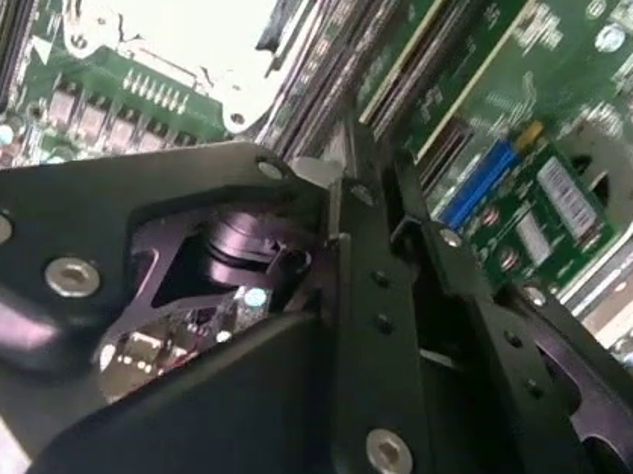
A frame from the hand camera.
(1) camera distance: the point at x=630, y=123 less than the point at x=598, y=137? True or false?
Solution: False
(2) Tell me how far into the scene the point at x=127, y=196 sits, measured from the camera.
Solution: 9.0 cm
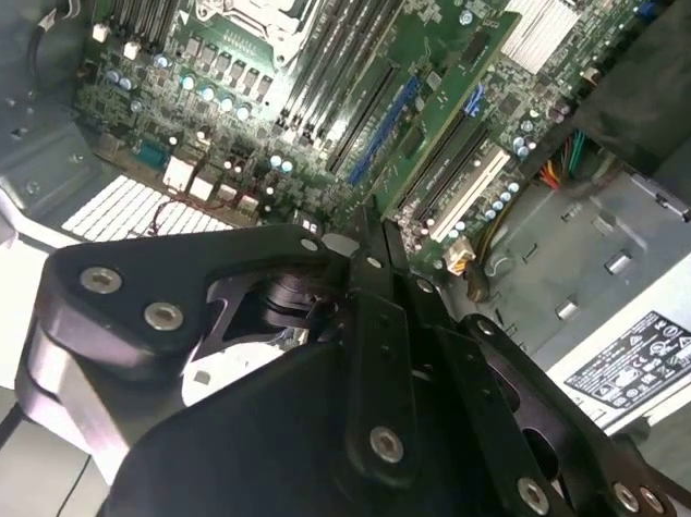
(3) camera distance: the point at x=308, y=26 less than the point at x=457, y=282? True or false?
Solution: True
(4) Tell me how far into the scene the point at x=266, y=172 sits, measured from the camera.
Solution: 33.7 cm
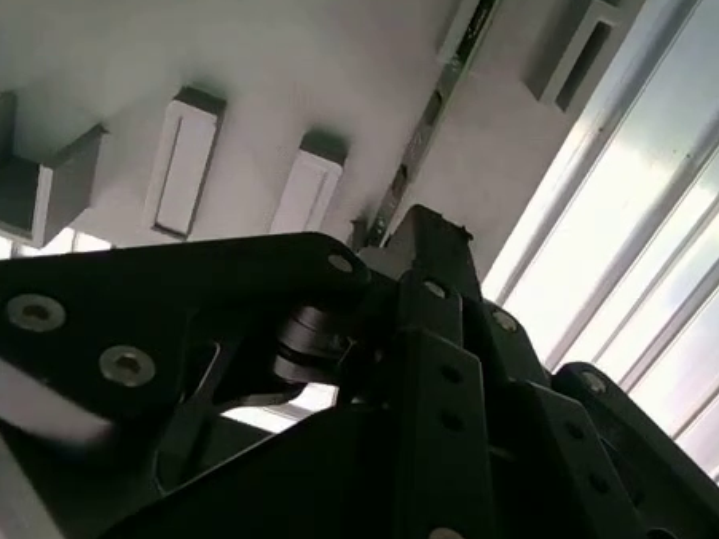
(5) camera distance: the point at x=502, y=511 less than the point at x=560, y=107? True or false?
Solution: True
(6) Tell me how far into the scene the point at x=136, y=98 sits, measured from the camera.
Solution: 23.5 cm
